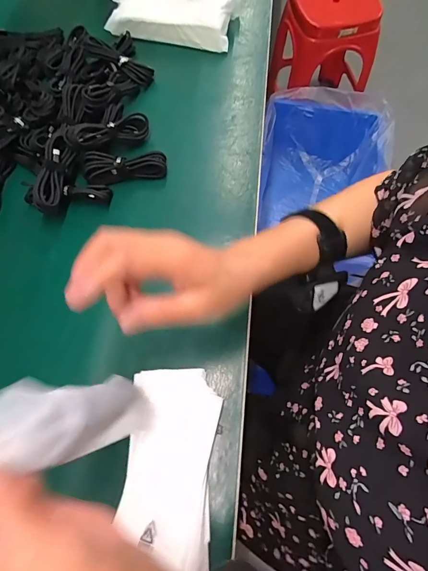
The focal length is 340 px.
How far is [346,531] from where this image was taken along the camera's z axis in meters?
0.22

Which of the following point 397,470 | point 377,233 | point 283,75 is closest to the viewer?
point 397,470

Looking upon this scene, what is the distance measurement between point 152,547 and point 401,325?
28.5 centimetres

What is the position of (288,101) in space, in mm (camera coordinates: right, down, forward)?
(261, -646, 1186)

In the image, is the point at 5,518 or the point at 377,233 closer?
the point at 5,518

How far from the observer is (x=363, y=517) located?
0.679 feet

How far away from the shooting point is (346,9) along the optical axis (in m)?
1.12

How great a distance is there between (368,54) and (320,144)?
0.31 meters

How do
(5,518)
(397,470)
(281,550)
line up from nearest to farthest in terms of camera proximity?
(5,518), (397,470), (281,550)

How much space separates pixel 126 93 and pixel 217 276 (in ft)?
1.32

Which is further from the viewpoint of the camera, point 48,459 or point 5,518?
point 48,459

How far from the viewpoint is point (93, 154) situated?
0.45 m

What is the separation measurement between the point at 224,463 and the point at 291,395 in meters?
0.11

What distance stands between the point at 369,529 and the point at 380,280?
0.17m

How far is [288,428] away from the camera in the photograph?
0.39 metres

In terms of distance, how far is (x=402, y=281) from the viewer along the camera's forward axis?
0.26m

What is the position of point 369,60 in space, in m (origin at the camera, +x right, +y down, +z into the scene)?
(0.547, -0.790, 1.190)

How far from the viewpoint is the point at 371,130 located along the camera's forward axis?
1.18 meters

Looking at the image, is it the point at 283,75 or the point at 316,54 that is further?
the point at 283,75

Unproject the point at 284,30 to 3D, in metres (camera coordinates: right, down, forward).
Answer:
(0.254, -0.912, 1.214)

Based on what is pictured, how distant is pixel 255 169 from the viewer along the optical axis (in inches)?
18.47

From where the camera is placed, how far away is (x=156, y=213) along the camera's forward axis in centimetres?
47.9

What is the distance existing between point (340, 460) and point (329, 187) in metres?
1.29
